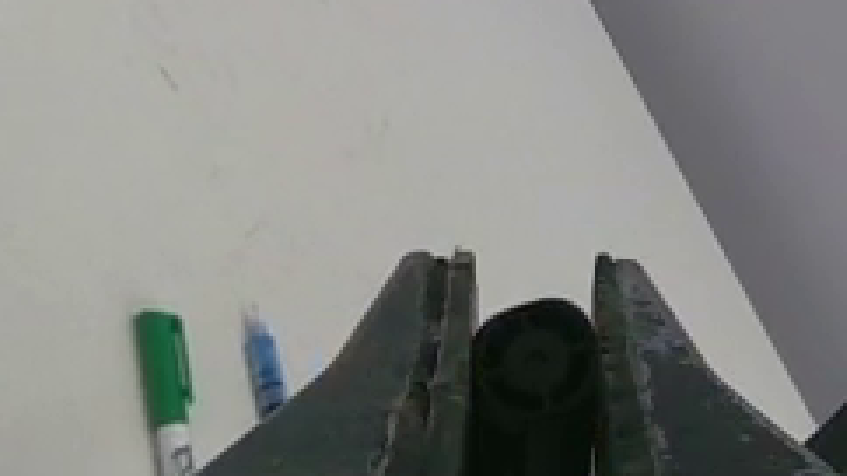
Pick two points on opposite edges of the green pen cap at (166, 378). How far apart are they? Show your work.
Real size ≈ 3.7 cm
Edge pixels: (156, 314), (173, 421)
Size in pixels = √((173 - 156)² + (421 - 314)²) = 108 px
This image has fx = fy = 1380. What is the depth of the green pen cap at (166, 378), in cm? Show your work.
Depth = focal length · real size / size in pixels = 1380 · 3.7 / 108 = 47.3 cm
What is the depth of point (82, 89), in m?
0.499
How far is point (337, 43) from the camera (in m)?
0.606
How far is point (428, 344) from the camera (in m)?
0.115
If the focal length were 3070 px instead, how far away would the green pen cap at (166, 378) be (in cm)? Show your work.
Depth = focal length · real size / size in pixels = 3070 · 3.7 / 108 = 105.2 cm
